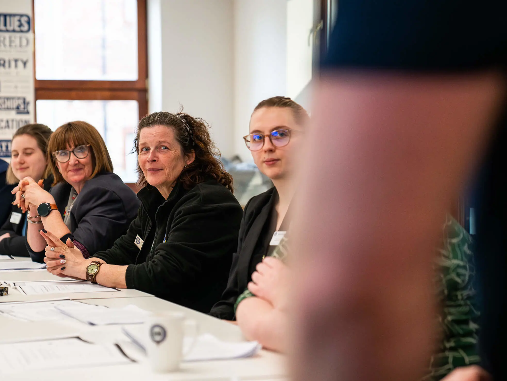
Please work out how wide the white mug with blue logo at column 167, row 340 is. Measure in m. 0.084 meters
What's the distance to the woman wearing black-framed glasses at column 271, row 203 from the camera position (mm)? 2438 millimeters
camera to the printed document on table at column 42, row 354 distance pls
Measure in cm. 169.3 centimeters
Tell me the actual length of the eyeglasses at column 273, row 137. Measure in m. 0.141 meters
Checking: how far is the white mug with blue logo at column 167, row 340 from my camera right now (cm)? 160.4 centimeters
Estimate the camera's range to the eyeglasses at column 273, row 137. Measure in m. 2.524 meters
